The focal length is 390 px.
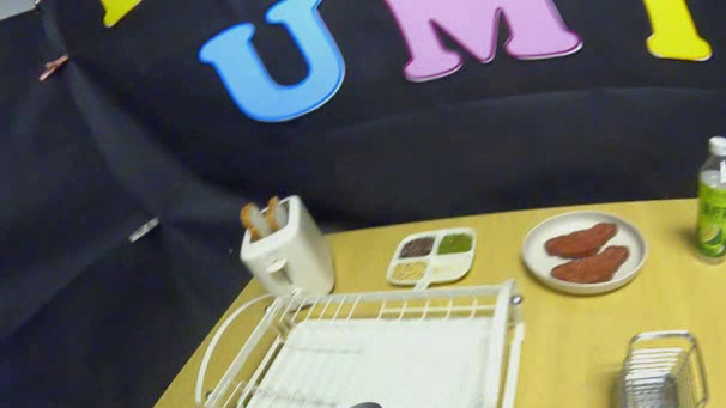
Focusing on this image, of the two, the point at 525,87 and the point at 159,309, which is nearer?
the point at 525,87

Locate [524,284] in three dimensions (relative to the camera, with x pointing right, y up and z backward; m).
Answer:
(0.243, -0.128, -0.543)

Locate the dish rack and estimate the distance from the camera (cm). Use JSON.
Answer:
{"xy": [367, 360], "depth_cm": 49.6}

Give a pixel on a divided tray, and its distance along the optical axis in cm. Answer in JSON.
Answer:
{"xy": [430, 256], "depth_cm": 68.6}

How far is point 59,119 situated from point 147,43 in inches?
13.45

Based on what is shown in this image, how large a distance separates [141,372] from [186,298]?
286mm

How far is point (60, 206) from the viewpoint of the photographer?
80.6cm

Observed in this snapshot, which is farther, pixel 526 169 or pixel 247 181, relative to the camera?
pixel 247 181

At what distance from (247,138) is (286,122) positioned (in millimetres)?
116

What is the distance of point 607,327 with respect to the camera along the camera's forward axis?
402 mm

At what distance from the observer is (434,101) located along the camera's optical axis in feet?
2.434

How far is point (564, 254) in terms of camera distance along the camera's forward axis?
0.554 metres

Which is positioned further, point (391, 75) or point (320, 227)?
point (320, 227)

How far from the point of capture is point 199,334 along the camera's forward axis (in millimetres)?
1038

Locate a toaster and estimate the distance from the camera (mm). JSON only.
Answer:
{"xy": [286, 250], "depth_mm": 642}

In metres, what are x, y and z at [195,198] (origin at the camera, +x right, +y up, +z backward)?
(-0.462, 0.038, -1.034)

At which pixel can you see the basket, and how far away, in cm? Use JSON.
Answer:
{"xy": [657, 388], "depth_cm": 27.4}

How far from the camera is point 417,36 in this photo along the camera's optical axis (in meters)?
0.680

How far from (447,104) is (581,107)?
0.260 metres

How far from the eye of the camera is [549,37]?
1.988 feet

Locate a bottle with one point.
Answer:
[715,199]

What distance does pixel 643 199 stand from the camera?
2.225ft
